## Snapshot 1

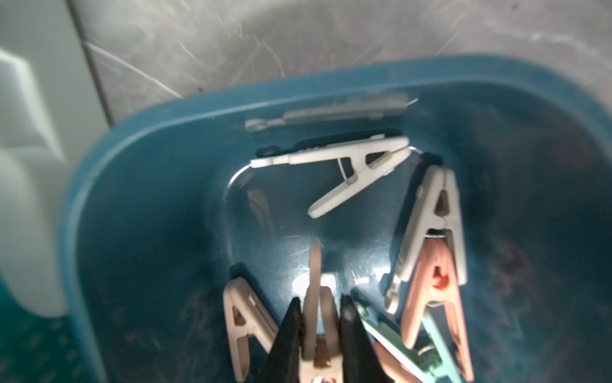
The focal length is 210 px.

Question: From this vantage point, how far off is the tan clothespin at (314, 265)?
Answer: It's roughly 0.100 meters from the lens.

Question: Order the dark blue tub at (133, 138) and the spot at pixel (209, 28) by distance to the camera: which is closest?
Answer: Going with the dark blue tub at (133, 138).

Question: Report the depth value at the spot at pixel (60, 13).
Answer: Estimated at 0.109 meters.

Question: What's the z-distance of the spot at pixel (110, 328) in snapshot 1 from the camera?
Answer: Close to 0.075 meters.

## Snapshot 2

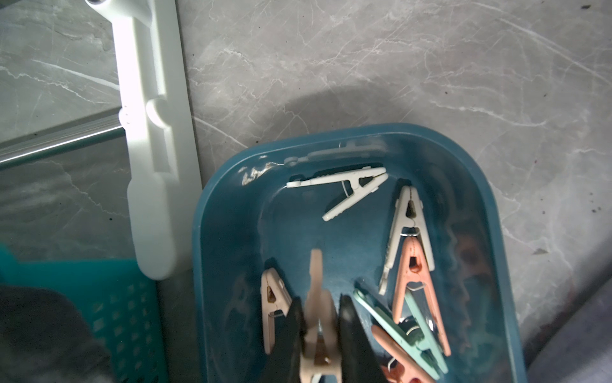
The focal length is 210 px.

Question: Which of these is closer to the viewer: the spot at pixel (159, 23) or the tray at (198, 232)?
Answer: The tray at (198, 232) is closer to the camera.

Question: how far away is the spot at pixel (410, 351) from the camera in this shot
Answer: 0.152 meters from the camera.

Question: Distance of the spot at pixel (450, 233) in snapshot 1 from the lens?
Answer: It's roughly 0.106 meters from the lens.

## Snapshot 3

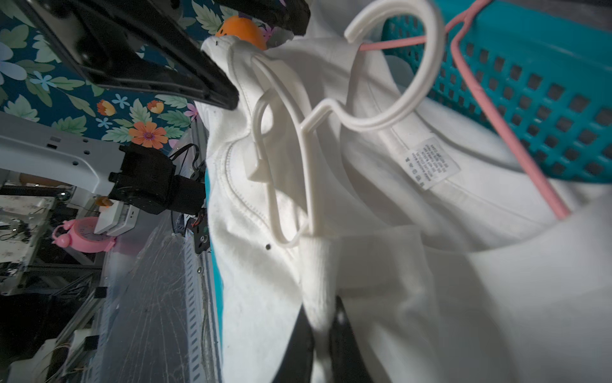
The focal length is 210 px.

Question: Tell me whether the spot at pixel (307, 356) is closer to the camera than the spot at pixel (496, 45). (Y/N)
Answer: Y

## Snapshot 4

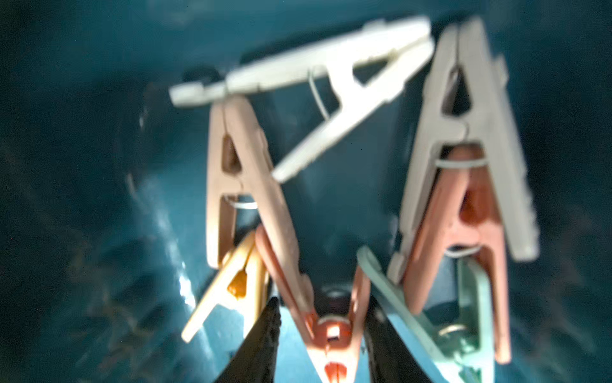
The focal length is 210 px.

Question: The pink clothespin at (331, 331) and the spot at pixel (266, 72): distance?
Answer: Just about 0.096 meters.

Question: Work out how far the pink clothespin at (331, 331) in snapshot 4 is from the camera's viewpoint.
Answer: Close to 0.091 meters.

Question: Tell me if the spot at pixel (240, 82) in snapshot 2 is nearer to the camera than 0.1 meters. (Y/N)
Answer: N

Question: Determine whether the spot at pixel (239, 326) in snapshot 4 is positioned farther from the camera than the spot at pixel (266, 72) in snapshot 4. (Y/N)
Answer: Y

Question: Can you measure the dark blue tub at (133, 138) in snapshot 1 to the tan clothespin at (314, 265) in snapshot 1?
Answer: It's about 0.079 meters.

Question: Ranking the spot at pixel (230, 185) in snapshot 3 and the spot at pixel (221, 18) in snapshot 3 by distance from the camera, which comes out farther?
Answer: Farther: the spot at pixel (221, 18) in snapshot 3

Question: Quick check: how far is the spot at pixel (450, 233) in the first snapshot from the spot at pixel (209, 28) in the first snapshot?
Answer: I'd say 0.157 meters.

